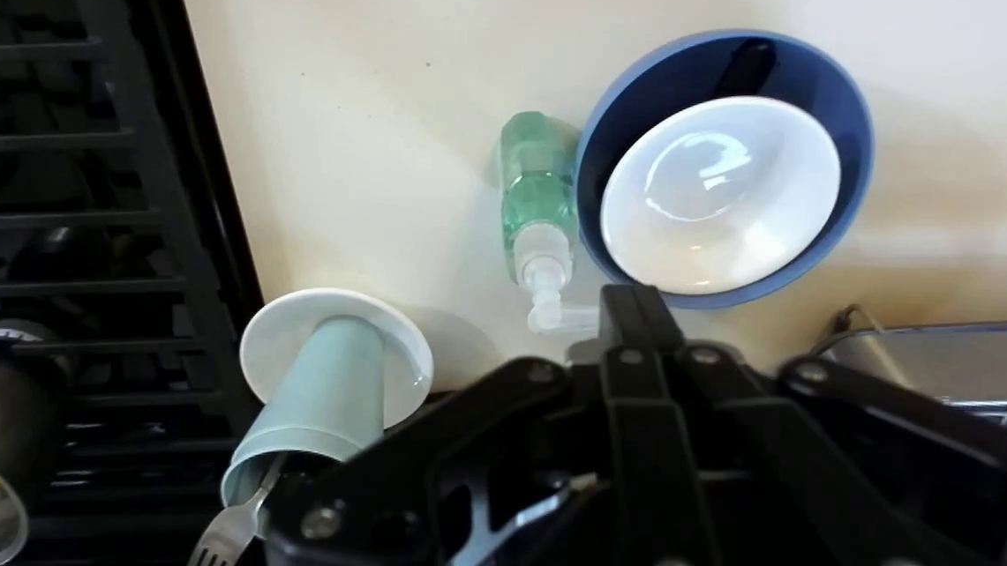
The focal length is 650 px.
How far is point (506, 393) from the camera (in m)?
0.114
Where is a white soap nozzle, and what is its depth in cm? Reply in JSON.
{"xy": [551, 302], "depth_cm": 30.0}
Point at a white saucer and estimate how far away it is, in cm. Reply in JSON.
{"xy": [276, 336], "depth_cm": 47.0}
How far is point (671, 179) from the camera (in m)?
0.396
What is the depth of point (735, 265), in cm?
41.7
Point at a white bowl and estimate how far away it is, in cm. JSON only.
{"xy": [723, 196], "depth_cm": 41.0}
